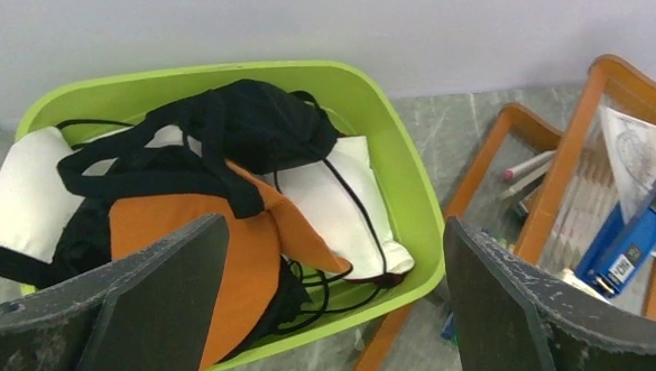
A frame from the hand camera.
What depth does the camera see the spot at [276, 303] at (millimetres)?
369

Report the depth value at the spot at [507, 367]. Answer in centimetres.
9.0

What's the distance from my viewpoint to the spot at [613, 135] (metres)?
0.479

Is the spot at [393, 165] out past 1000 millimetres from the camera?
No.

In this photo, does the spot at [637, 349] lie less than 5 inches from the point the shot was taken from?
Yes.

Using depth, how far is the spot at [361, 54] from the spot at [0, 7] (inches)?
13.4

